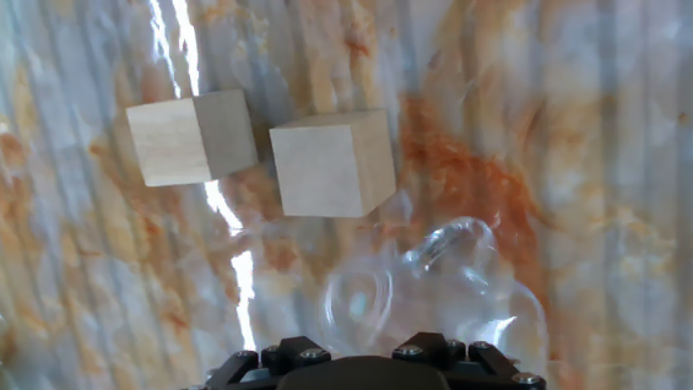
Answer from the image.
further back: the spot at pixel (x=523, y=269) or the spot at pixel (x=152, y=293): the spot at pixel (x=152, y=293)
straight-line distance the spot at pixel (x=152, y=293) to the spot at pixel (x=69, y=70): 21.5 centimeters
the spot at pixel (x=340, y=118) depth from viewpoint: 36.7 centimeters
